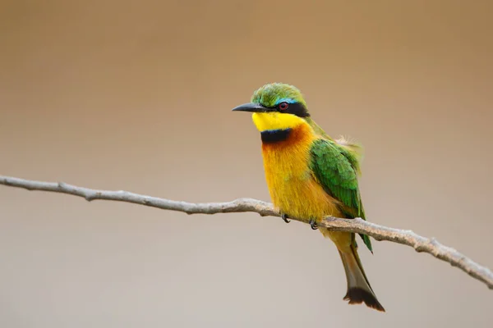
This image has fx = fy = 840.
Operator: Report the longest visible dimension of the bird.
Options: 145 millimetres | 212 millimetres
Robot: 145 millimetres
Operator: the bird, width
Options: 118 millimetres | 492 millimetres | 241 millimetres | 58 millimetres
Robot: 58 millimetres
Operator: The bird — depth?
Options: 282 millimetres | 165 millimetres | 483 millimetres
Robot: 483 millimetres
